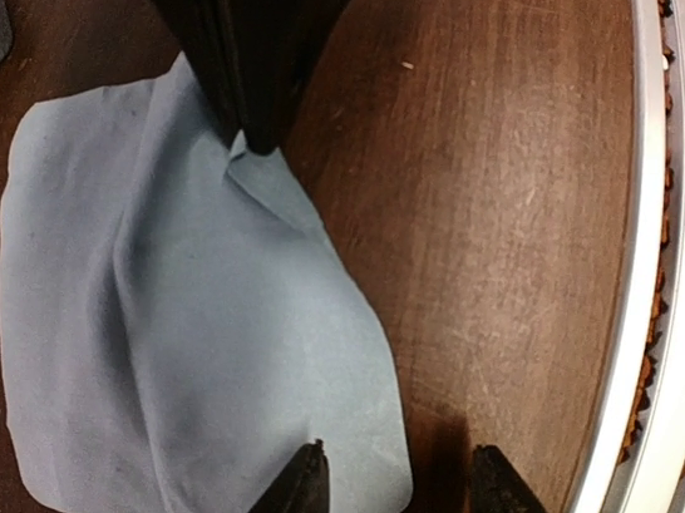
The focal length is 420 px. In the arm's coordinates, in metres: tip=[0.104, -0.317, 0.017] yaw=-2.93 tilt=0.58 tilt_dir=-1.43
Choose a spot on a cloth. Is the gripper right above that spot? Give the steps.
Cloth: at (190, 334)
Going straight down, the gripper lands at: (398, 454)
Offset right in the image: about -0.056 m
Offset up in the image: about 0.030 m
Image right, in the arm's axes = (cos(yaw), sin(yaw)) = (cos(-2.93), sin(-2.93)) = (-0.978, -0.210)
Image up, in the arm's axes = (-sin(yaw), cos(yaw)) = (0.210, -0.978)
Move = offset right * image right + offset up * image up = -0.056 * (-0.978, -0.210) + 0.030 * (0.210, -0.978) = (0.061, -0.018) m
Goal = tip + move = (0.104, -0.317) + (0.061, -0.018) = (0.165, -0.335) m
Distance to move = sqrt(0.061^2 + (-0.018)^2) = 0.064 m
Lined up (within 0.02 m)? 0.064 >= 0.02, so no
